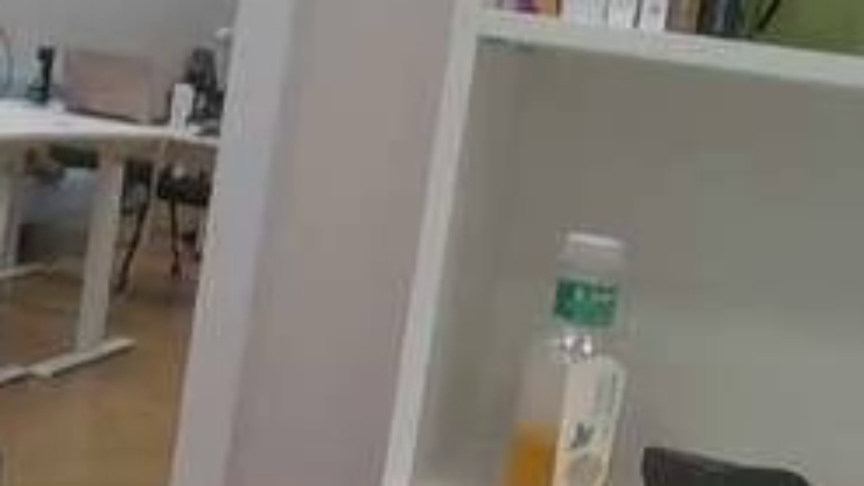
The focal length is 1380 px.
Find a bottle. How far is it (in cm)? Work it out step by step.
Pixel: (571, 382)
Endpoints: (521, 379), (621, 394)
Apparent size = sqrt((621 - 521)^2 + (394 - 379)^2) = 101 px
True size ≈ 6.5 cm
Distance = focal length * true size / apparent size = 1380 * 6.5 / 101 = 88.8 cm
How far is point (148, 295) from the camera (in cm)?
511.5
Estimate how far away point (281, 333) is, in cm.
122.1
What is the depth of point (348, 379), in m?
1.204
